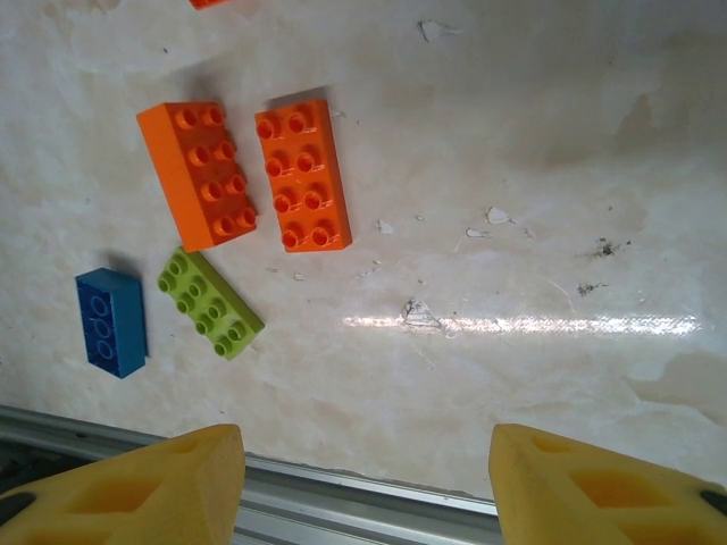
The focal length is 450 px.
A hand reaching in from which edge of the photo is less likely to knock the green lego at (210,303), right or left? Return JSON. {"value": "right"}
From the camera's own point of view, is the green lego at (210,303) toward its right or left? Return JSON. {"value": "left"}
If a plan requires the blue lego at (109,321) to be left of the gripper in the camera view, is that requirement met? Return JSON. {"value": "yes"}
